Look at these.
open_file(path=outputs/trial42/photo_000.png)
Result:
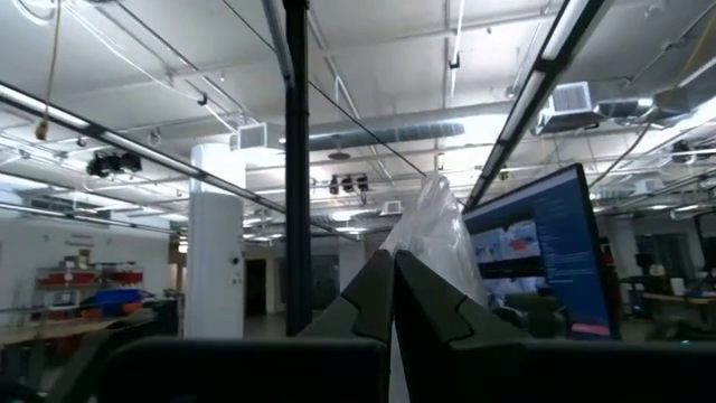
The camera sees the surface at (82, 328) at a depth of 8.8 feet.
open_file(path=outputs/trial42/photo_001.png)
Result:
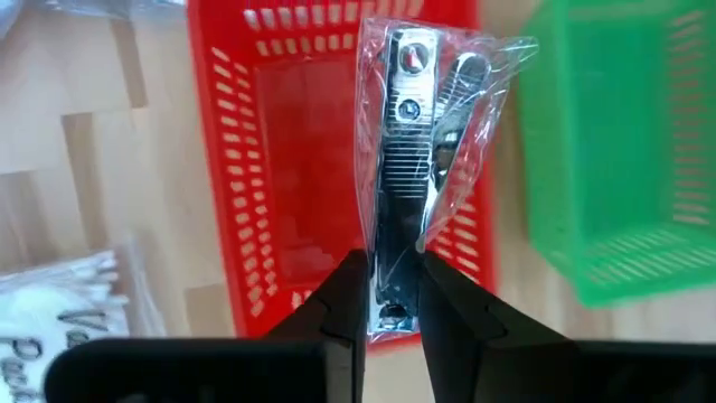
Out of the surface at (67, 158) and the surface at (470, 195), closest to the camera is the surface at (470, 195).
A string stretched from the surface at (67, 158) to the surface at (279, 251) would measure 0.4 feet.
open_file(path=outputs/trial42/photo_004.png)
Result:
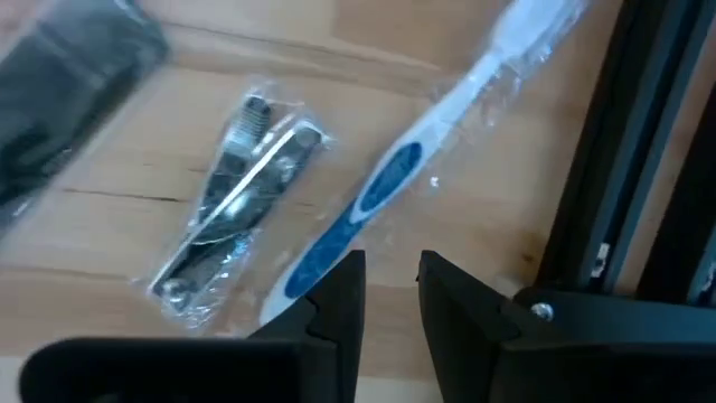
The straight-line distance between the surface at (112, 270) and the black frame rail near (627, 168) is 0.6 feet.
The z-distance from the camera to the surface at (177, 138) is 0.4 feet.
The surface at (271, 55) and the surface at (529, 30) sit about 0.3 feet from each other.
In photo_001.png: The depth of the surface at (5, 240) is 0.6 feet.
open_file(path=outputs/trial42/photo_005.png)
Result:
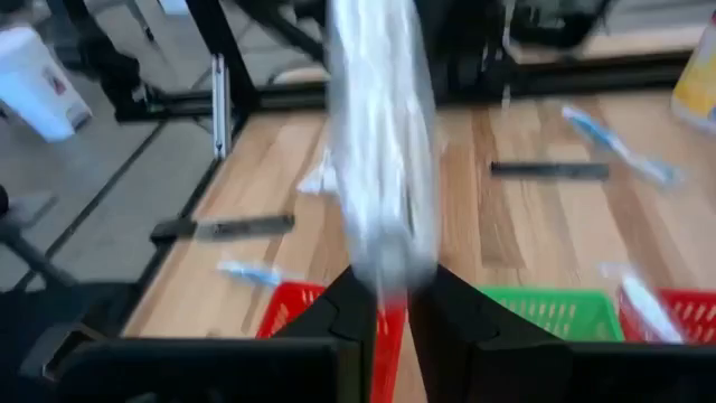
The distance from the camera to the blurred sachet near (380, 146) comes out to 0.3 feet.
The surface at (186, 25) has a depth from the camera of 11.9 feet.
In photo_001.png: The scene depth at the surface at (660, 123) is 0.7 feet.
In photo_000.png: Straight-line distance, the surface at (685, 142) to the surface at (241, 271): 20.5 feet.
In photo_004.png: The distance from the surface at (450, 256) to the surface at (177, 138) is 0.4 feet.
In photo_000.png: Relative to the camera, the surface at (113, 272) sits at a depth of 18.1 feet.
